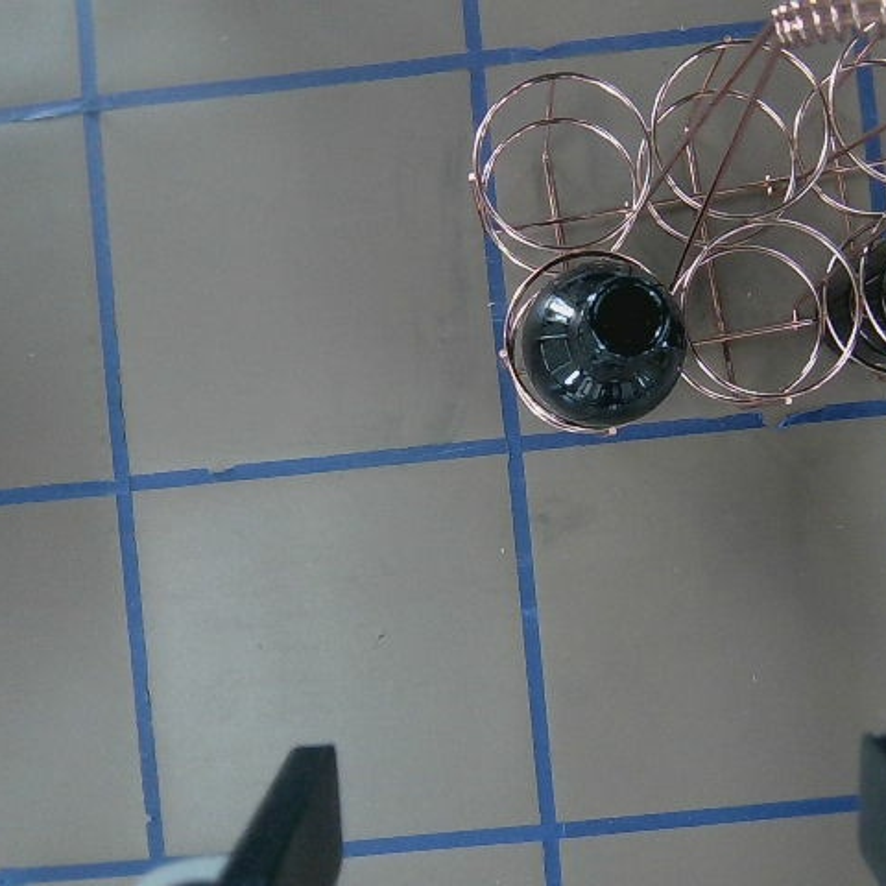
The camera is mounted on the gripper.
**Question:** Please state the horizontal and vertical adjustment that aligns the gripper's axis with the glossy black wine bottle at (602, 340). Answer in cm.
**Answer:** 1.1cm to the right and 8.1cm up to line up with the glossy black wine bottle at (602, 340).

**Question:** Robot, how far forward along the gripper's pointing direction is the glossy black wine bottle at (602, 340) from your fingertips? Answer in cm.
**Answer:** Looks like 11.9cm.

